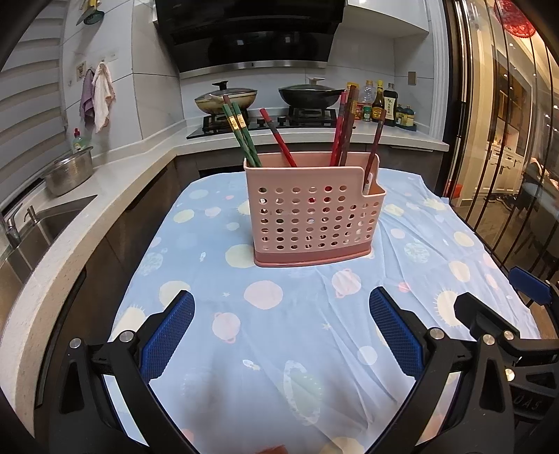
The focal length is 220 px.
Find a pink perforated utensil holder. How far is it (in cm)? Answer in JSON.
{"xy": [311, 213], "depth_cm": 26.1}
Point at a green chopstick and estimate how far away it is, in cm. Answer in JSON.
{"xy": [230, 115], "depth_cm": 23.9}
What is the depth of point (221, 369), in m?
0.18
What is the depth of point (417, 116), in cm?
100.0
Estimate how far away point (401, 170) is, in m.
0.91
